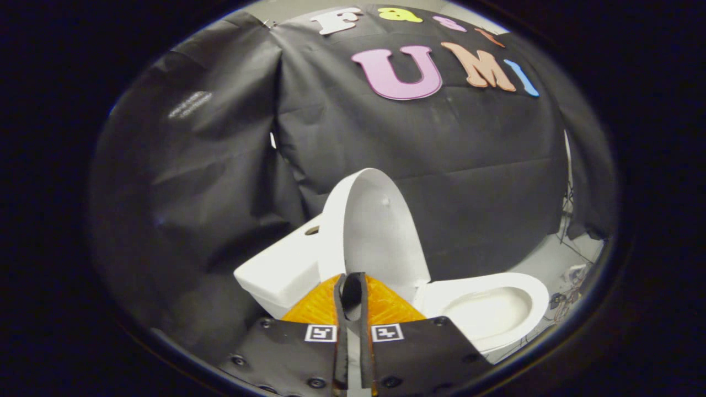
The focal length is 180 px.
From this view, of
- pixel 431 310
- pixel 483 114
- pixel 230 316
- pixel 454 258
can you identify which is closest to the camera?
pixel 230 316

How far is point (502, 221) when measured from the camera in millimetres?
577

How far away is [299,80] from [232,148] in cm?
43.1

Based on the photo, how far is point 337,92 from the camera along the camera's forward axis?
1.714 ft

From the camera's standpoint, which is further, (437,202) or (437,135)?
(437,202)

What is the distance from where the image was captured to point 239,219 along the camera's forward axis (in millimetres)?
303

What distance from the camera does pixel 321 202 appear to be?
626 mm

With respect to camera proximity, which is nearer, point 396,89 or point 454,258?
point 396,89

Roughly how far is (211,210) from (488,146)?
0.83m

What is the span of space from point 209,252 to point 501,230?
3.116 feet

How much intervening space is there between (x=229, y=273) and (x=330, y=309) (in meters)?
0.29

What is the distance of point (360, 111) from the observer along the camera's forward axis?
0.54 m

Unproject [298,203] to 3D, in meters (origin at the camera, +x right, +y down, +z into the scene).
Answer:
(-0.179, -0.007, 0.529)

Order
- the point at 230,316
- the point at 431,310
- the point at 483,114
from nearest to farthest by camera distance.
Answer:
the point at 230,316 → the point at 431,310 → the point at 483,114

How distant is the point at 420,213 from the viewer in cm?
61.9

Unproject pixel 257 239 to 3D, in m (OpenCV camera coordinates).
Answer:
(-0.205, 0.080, 0.325)

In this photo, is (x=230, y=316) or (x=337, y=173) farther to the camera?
(x=337, y=173)

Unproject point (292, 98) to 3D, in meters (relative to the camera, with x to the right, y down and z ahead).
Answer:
(-0.242, -0.459, 0.529)

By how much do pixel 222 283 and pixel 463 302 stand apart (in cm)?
58.2

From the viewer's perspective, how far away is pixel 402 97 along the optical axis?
1.642 feet

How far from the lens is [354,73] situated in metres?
0.49

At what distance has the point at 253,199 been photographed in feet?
1.15

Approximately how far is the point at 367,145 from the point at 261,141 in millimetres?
338
